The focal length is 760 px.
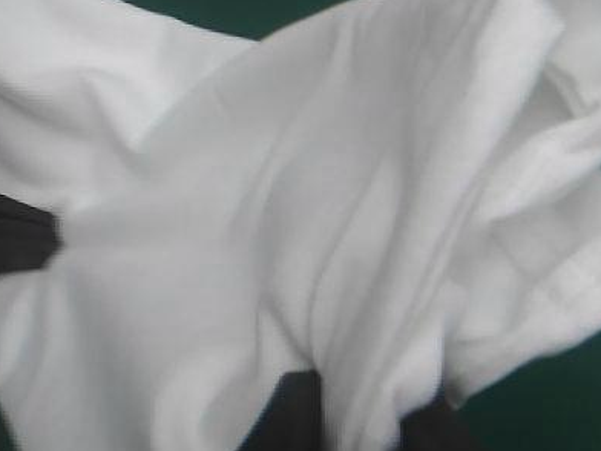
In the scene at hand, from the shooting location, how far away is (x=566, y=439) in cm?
24.5

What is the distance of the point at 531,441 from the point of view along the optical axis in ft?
0.817

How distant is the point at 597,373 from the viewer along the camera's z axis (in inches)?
9.60

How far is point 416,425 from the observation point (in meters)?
0.098

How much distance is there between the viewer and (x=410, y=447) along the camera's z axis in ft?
0.312

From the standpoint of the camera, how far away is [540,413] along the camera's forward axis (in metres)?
0.249

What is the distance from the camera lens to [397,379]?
0.105 metres

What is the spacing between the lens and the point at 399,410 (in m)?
0.105
